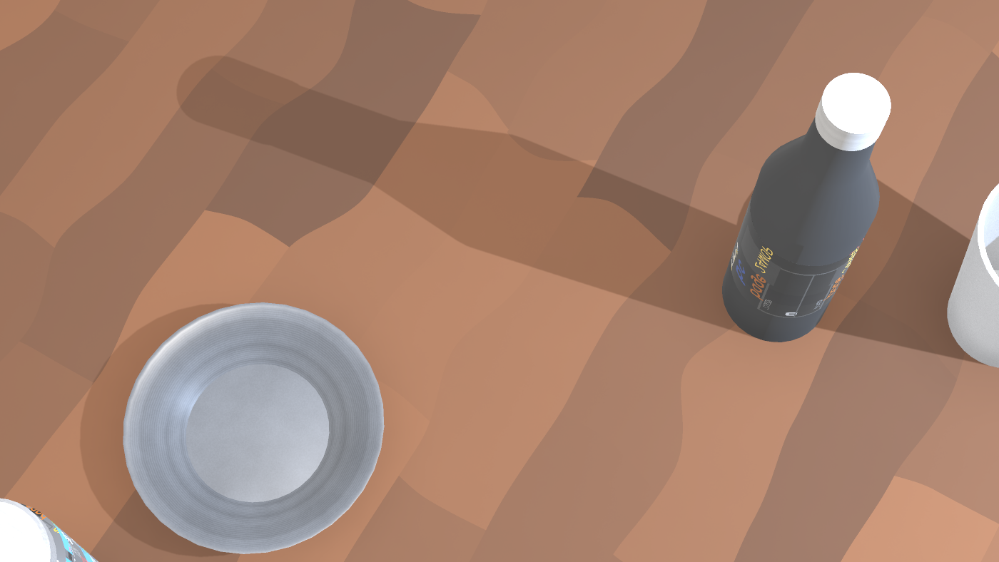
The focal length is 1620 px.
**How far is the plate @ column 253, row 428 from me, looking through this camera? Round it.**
approx. 35 in

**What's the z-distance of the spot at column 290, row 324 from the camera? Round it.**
approx. 35 in

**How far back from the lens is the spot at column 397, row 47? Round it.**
approx. 39 in

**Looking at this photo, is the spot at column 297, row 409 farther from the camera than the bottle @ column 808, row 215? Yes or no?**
yes

